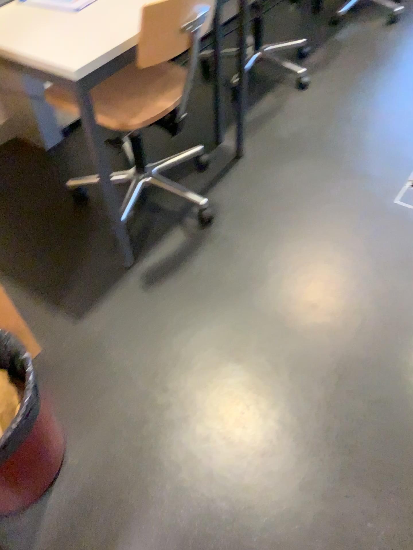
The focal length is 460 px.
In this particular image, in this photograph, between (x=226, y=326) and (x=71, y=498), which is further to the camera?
(x=226, y=326)

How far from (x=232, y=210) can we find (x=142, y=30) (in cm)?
81

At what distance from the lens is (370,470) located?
1.16 m

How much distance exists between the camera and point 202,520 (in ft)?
3.64

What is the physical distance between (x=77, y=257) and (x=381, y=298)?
1080 mm

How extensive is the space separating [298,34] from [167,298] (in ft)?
7.00

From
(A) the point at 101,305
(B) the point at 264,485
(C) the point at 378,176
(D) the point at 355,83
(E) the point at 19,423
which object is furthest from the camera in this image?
(D) the point at 355,83

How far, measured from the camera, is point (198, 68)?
6.46 feet

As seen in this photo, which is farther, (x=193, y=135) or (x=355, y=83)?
(x=355, y=83)

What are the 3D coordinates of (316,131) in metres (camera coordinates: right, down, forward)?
(0.52, -0.65, 2.15)

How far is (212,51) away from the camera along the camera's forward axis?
179 cm

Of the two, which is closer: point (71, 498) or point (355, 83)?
point (71, 498)

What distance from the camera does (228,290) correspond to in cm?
156

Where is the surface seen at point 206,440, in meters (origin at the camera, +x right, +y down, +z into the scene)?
(0.00, 0.46, 1.23)

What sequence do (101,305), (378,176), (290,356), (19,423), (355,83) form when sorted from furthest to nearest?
(355,83)
(378,176)
(101,305)
(290,356)
(19,423)

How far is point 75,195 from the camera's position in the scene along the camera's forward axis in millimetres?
1938

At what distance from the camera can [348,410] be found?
4.16 feet

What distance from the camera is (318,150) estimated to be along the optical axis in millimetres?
2053

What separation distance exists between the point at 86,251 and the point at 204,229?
45 cm

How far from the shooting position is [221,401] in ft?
4.27

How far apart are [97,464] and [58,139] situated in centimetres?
151

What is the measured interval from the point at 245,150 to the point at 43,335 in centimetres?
120

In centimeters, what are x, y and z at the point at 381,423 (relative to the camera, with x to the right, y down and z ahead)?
(48, 42, 124)
